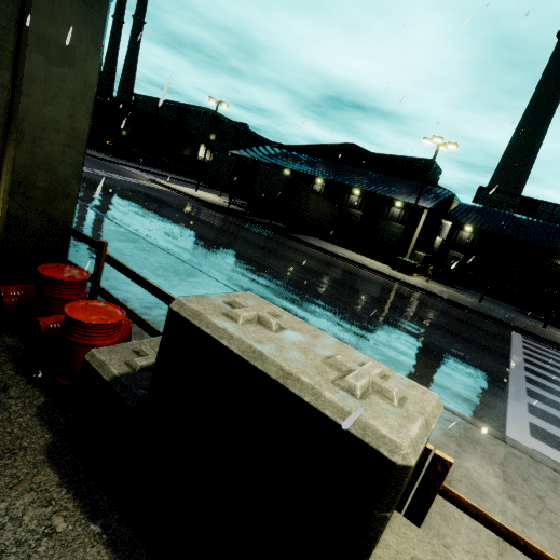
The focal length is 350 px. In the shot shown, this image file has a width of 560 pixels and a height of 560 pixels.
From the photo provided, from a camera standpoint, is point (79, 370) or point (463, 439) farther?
point (463, 439)

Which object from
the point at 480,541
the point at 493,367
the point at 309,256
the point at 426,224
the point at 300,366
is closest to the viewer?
the point at 300,366

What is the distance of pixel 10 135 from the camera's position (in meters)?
4.91

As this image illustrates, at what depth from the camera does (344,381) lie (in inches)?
83.3

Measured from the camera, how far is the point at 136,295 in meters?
7.13

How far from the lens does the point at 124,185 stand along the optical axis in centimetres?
2674

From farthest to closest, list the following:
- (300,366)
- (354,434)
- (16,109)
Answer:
(16,109)
(300,366)
(354,434)

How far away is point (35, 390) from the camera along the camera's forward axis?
407 cm

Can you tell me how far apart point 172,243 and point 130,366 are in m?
10.7

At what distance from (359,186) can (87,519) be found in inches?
1285

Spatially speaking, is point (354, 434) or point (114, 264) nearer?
point (354, 434)

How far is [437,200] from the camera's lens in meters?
30.2

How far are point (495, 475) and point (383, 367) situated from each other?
392 centimetres

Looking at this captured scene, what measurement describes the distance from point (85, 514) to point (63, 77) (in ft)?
18.1

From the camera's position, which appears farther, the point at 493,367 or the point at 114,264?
the point at 493,367

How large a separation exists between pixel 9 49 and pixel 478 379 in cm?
1175

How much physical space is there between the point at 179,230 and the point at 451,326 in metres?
13.1

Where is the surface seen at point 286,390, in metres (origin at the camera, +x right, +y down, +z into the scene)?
(0.04, 0.65, 2.05)

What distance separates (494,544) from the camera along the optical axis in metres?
3.68

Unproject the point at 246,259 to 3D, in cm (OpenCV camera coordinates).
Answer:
(-142, -89, 1488)

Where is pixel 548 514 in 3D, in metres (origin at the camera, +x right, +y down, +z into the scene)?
(3.53, 3.08, 4.42)

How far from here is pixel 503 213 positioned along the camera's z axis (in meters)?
35.3

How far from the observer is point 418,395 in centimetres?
232
